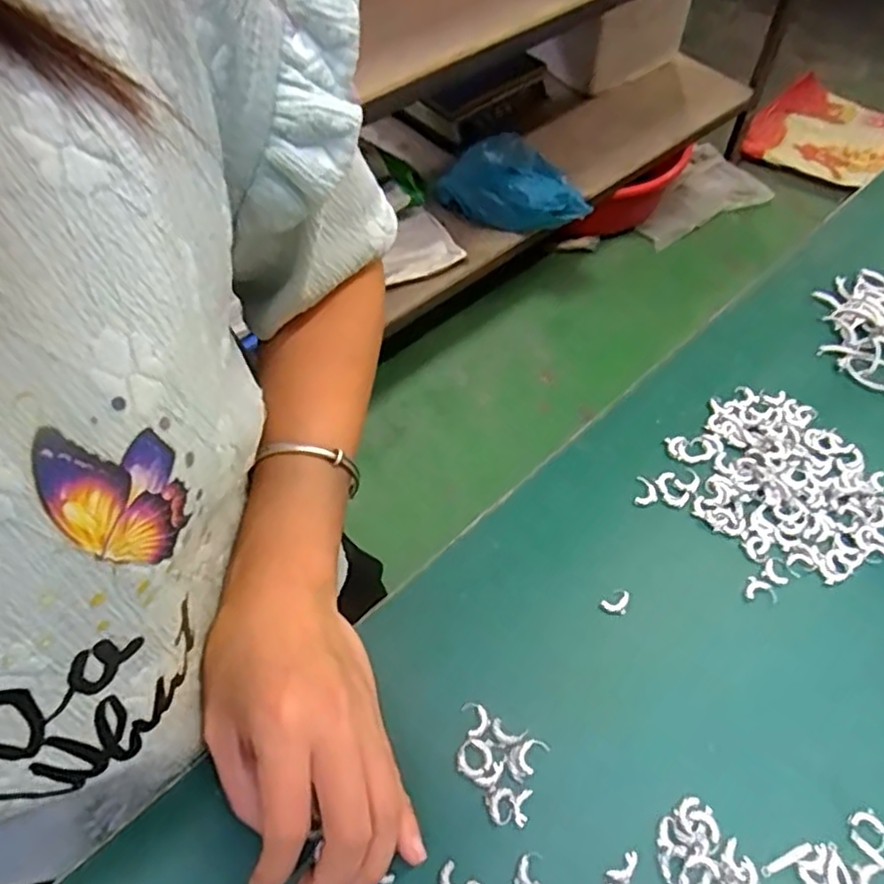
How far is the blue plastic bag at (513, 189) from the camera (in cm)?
125.9
